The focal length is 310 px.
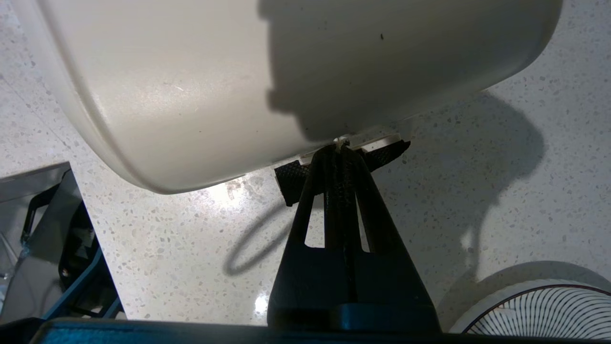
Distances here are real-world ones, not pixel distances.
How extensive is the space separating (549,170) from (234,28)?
0.27 metres

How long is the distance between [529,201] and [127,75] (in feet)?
0.93

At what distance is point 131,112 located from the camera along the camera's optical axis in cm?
6.5

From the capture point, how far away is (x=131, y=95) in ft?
0.21

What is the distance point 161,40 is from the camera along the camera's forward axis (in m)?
0.06

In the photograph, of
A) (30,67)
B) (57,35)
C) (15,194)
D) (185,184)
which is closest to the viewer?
(57,35)

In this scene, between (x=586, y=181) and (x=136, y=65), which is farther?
(x=586, y=181)

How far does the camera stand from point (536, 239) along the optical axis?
24.8 cm

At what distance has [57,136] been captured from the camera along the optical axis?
0.736 feet

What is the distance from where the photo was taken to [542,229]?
247mm

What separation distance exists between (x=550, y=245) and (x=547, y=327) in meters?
0.06

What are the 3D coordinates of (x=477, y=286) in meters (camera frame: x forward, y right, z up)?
(0.252, 0.139, -0.094)

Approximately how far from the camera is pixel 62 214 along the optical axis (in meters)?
0.80

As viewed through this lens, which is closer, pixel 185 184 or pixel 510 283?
pixel 185 184

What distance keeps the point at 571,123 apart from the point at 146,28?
0.962 feet

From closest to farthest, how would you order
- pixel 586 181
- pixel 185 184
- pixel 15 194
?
1. pixel 185 184
2. pixel 586 181
3. pixel 15 194

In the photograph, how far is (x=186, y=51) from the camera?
6.3 cm

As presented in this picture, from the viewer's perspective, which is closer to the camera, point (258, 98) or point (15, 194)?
point (258, 98)

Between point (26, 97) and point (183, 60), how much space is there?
9.35 inches

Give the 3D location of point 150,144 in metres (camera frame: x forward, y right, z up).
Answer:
(0.069, -0.035, 0.006)

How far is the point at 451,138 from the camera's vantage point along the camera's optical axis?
23.5cm

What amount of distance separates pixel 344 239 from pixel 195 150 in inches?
1.77

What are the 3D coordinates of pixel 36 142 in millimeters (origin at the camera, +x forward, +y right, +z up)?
(224, -199, 22)
